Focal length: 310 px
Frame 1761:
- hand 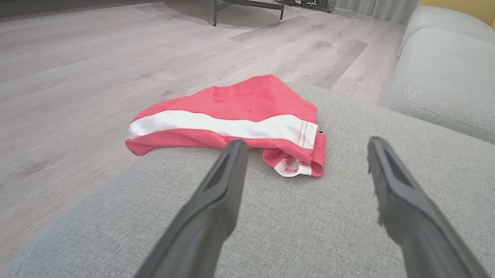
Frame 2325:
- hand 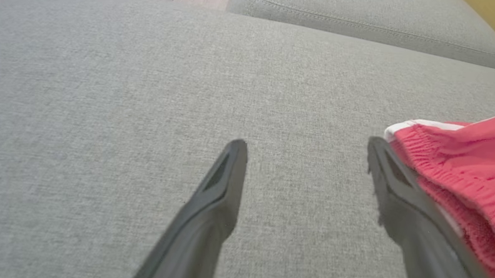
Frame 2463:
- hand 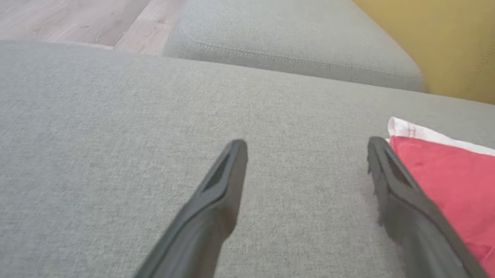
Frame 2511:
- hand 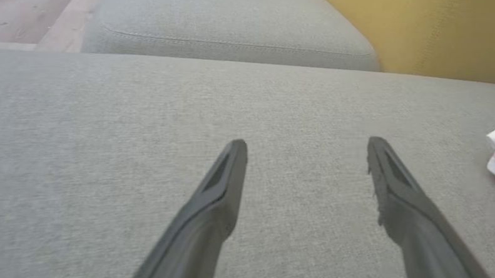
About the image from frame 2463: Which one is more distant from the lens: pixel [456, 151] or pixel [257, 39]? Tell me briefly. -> Depth comparison of pixel [456, 151] and pixel [257, 39]: the farther is pixel [257, 39].
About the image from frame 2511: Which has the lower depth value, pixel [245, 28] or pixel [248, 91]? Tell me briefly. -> Between pixel [245, 28] and pixel [248, 91], the one closer to the camera is pixel [248, 91].
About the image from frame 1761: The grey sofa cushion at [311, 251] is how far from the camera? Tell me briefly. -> The estimated depth of the grey sofa cushion at [311, 251] from the camera is 0.245 meters.
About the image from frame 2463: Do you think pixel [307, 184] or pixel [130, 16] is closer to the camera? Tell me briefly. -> Of the two, pixel [307, 184] and pixel [130, 16], the one nearest the camera is pixel [307, 184].
